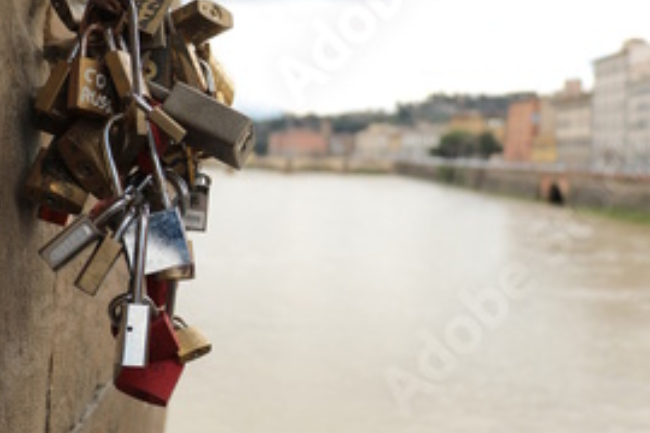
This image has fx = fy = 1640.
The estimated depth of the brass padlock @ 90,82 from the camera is 83.1 cm.
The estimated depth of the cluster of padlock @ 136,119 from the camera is 83.7 cm.
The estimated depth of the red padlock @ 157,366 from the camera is 84.2 cm.
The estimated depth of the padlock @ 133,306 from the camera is 80.6 cm.
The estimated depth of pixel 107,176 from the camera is 83.3 cm.
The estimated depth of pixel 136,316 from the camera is 80.6 cm.
